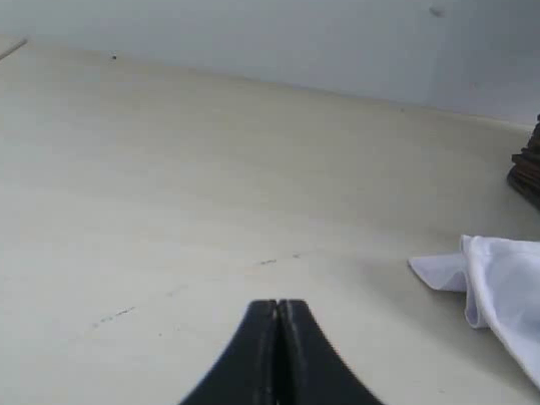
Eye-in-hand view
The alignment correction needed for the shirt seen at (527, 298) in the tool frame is 16.8 cm right and 10.4 cm down.
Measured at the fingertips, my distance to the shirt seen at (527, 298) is 27.4 cm.
